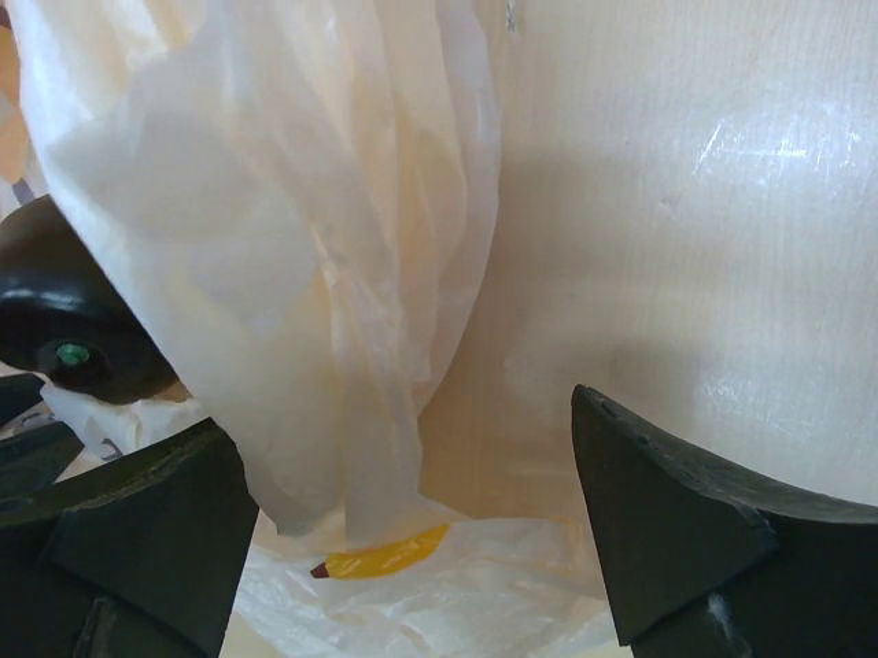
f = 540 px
Q: How far would my fingertips travel in a straight line to get to the bag located at x=272, y=170?
A: ~7.7 cm
